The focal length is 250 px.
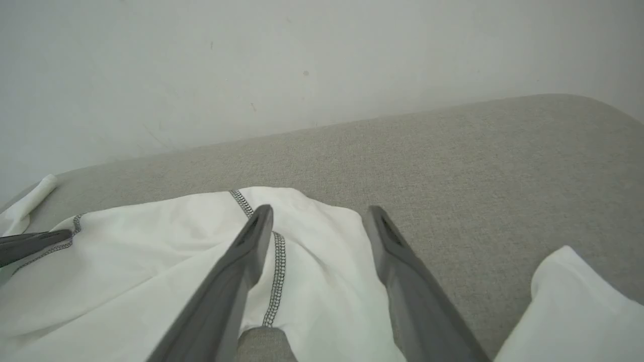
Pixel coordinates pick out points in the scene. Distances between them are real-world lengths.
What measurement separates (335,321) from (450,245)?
109mm

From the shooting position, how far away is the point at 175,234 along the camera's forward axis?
247 mm

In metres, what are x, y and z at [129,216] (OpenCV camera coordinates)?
(-0.219, 0.020, 0.273)

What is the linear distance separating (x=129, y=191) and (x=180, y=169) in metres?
0.08

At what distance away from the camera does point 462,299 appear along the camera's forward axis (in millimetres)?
170

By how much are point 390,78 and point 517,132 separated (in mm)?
248

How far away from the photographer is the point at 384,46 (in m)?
0.42

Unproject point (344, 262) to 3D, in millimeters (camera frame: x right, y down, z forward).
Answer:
(17, 50, 197)

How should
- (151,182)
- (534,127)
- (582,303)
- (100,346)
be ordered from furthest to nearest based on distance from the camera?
(151,182)
(534,127)
(100,346)
(582,303)

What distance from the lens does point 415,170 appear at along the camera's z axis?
0.876ft

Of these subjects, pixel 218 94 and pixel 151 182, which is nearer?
pixel 151 182

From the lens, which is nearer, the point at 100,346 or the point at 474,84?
the point at 100,346

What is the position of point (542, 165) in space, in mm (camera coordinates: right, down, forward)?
(219, -34, 242)

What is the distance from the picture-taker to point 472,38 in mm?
403

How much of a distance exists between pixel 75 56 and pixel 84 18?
86 mm

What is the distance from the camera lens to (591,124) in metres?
0.28

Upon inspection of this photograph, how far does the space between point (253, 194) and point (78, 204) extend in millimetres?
311

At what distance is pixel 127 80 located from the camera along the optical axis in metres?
0.48

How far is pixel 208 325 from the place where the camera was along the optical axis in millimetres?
60

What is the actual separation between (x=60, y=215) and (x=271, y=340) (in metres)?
0.40

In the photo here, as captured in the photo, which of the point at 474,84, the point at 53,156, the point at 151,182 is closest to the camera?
the point at 151,182

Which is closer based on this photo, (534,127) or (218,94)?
(534,127)

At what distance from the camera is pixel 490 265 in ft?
0.60
